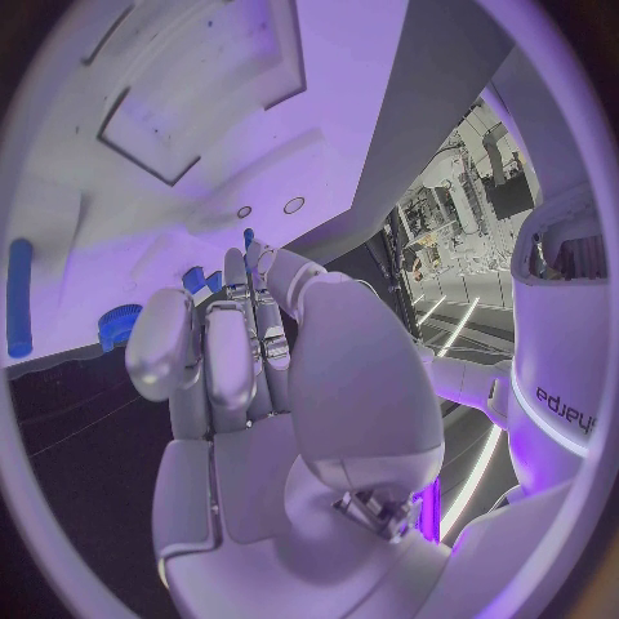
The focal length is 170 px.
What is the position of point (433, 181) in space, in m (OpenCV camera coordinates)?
(1.883, -1.461, 1.813)

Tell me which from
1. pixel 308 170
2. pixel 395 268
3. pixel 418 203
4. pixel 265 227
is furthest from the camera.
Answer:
pixel 418 203

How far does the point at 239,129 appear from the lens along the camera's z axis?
0.065m

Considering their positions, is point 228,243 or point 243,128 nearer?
point 243,128

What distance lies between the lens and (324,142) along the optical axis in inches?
4.04

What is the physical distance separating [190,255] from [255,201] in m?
0.072

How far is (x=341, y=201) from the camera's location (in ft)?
0.695

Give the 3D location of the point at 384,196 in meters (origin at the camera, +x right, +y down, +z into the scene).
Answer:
(0.149, -0.162, 0.270)

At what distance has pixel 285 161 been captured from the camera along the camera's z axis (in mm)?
103

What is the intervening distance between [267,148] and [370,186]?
0.179 m

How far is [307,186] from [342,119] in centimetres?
6.0

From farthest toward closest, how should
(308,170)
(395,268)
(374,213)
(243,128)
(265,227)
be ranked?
1. (395,268)
2. (374,213)
3. (265,227)
4. (308,170)
5. (243,128)

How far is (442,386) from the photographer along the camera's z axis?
0.336 meters

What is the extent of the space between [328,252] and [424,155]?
12.36 inches

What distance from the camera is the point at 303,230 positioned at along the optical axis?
0.238 meters

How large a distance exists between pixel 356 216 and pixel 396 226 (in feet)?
1.289

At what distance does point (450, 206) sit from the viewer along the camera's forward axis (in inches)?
92.54

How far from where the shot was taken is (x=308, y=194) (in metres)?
0.156

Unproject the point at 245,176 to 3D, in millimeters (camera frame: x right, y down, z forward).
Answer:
(-36, -67, 95)

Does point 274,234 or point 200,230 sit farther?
point 274,234

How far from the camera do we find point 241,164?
8.5cm

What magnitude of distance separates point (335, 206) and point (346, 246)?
32.2 centimetres

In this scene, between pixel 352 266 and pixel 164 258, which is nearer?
pixel 164 258
